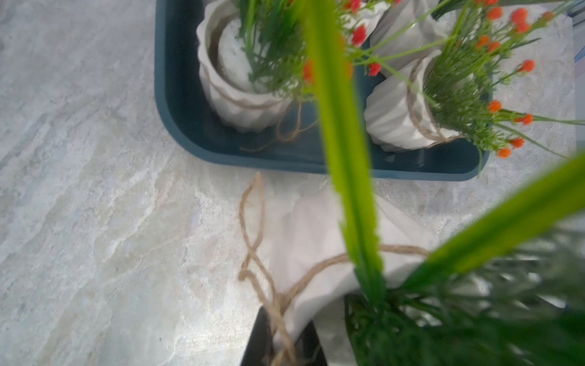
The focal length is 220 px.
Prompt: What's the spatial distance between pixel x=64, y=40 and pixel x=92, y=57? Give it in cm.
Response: Somewhere around 2.6 cm.

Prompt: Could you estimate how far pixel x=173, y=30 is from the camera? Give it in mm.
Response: It's 177 mm away.

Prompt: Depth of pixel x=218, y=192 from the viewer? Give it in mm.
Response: About 238 mm from the camera.

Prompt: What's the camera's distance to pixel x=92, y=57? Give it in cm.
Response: Looks like 20.9 cm.

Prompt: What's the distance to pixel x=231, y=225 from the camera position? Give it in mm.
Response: Pixel x=231, y=225 sits about 240 mm away.

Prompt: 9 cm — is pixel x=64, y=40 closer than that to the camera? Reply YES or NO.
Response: NO

